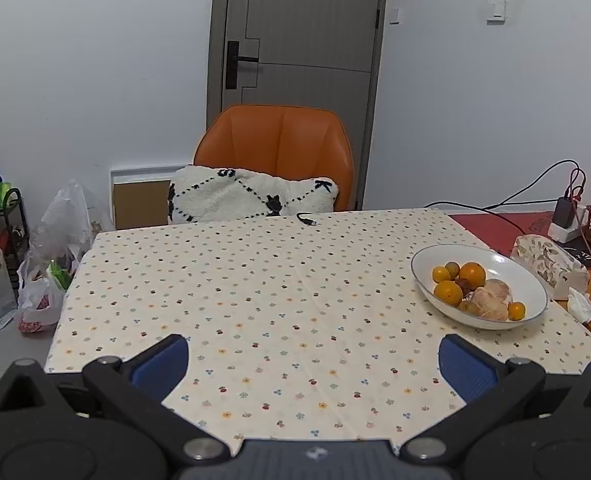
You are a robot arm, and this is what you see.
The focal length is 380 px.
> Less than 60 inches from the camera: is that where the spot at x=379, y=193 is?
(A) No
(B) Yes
A
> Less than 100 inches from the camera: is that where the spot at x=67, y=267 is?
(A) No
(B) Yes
B
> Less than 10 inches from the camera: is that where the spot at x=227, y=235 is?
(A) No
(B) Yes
A
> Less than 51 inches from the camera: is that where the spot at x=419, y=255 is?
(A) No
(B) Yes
B
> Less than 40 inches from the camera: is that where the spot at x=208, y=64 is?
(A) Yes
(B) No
B
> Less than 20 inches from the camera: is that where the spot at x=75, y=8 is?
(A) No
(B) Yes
A
